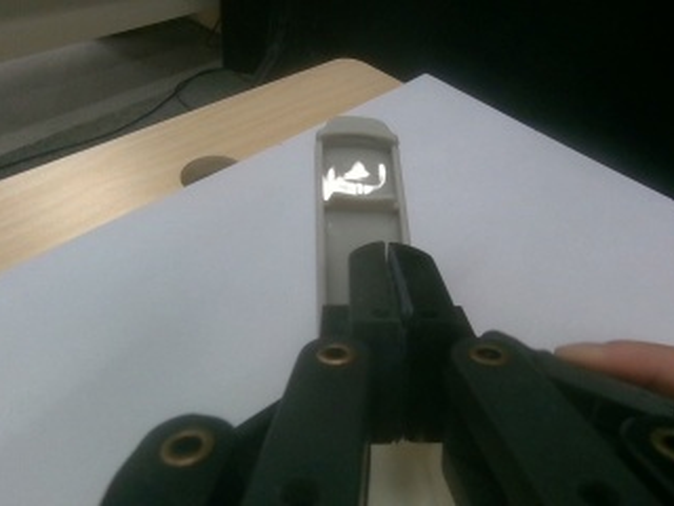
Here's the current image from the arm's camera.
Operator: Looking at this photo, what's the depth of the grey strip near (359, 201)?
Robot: 181 millimeters.
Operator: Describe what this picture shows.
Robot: A dark gripper reaches over a long, shallow, light grey plastic object on a white surface, with a wood-toned tabletop behind and part of a person's finger at the right.
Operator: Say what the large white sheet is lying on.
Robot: The white sheet is lying on a table with a wooden surface.
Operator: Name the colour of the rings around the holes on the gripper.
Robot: Brass or gold
